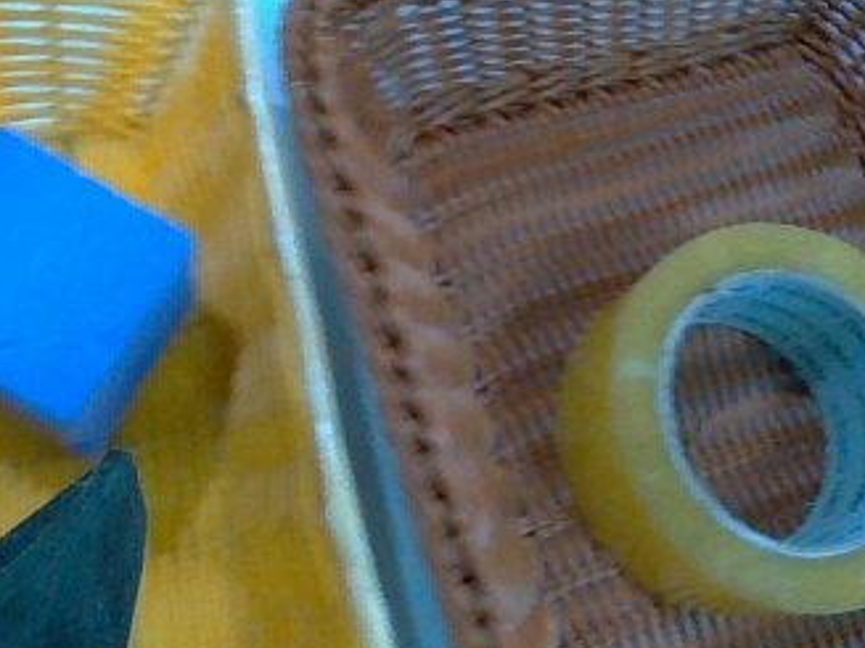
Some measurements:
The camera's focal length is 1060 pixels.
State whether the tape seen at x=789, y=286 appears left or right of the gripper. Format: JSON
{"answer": "right"}
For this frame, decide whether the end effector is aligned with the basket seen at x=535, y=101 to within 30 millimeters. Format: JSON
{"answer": false}
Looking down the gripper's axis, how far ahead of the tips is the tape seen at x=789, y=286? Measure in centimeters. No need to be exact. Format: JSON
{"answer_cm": 19}
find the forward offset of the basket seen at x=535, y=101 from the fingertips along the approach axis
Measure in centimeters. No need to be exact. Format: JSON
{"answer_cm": 27}
